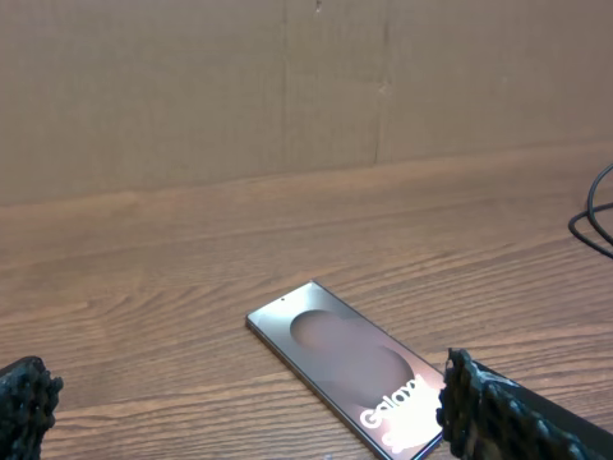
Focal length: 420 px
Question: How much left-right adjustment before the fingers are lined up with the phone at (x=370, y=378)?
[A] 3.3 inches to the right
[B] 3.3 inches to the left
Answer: A

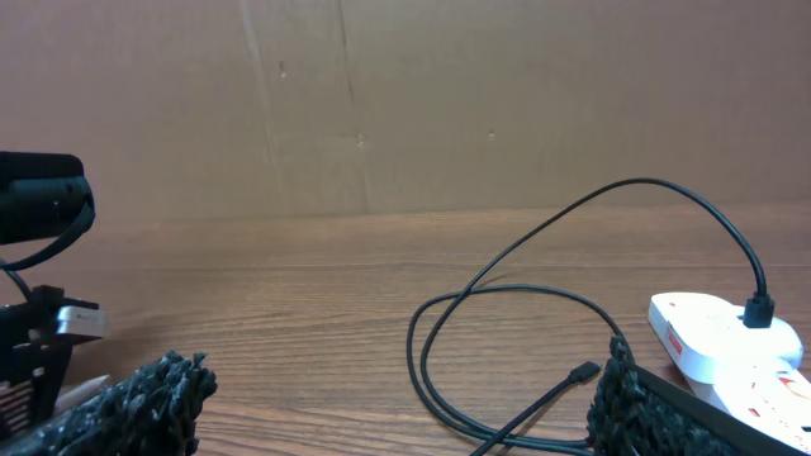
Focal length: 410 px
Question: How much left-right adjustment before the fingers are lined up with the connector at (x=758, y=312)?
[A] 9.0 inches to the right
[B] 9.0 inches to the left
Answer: A

